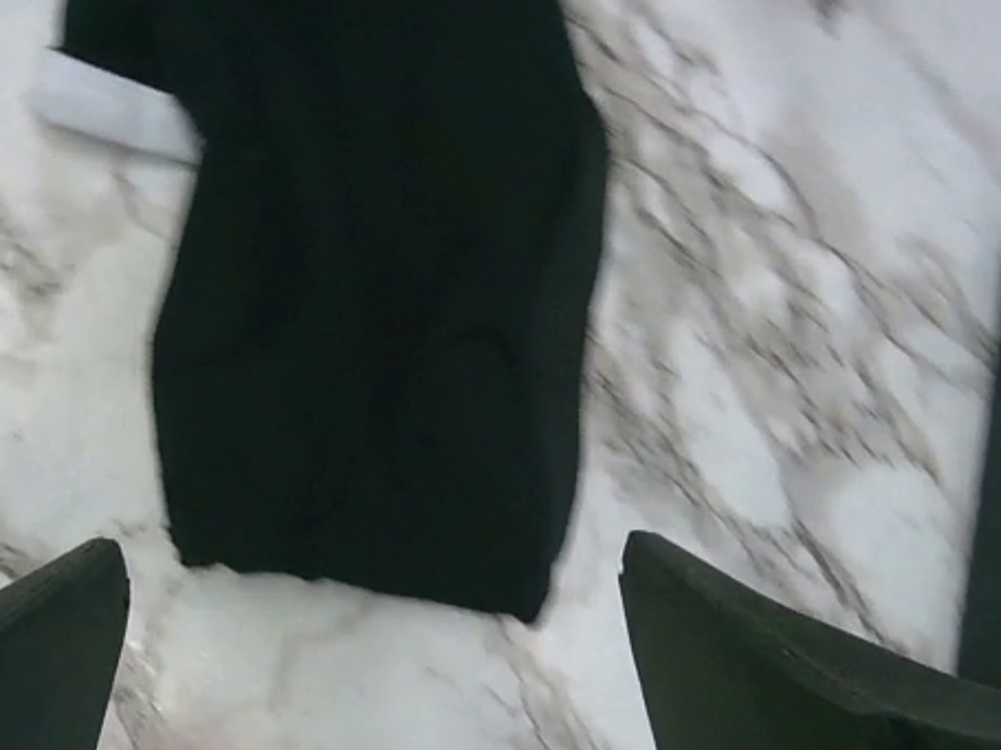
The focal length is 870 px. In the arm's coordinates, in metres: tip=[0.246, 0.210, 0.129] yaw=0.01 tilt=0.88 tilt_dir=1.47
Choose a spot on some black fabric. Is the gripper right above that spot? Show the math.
Black fabric: pixel (372, 326)
Going straight down, the gripper lands at: (338, 509)
Offset right in the picture ≈ 0.012 m
Offset up in the picture ≈ 0.054 m
Picture right, in the arm's axes = (cos(yaw), sin(yaw)) = (cos(0.01), sin(0.01)) = (1.000, 0.010)
Picture up, in the arm's axes = (-sin(yaw), cos(yaw)) = (-0.010, 1.000)
Move = offset right · picture right + offset up · picture up = 0.012 · (1.000, 0.010) + 0.054 · (-0.010, 1.000) = (0.011, 0.054) m
Goal = tip + move = (0.246, 0.210) + (0.011, 0.054) = (0.257, 0.264) m
Length of the move = √(0.011² + 0.054²) = 0.055 m
Lined up (within 0.02 m)? 0.055 ≥ 0.02, so no
